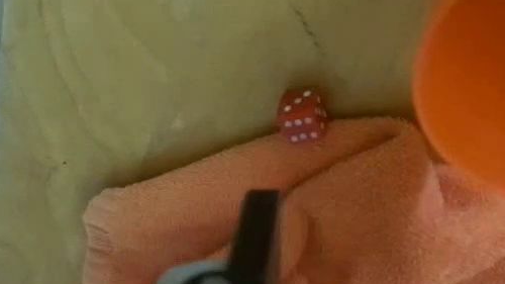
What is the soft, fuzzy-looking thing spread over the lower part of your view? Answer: It looks like an orange-pink towel or cloth.
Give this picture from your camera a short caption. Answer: Red die beside an orange towel
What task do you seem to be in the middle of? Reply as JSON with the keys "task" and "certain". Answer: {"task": "possibly reaching for the red die at the edge of the towel", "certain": false}
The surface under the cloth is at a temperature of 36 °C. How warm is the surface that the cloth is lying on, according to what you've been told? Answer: The surface under the cloth is at 36 °C.
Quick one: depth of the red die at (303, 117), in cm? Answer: Approximately 27.8 cm
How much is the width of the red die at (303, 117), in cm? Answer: Approximately 2.0 cm
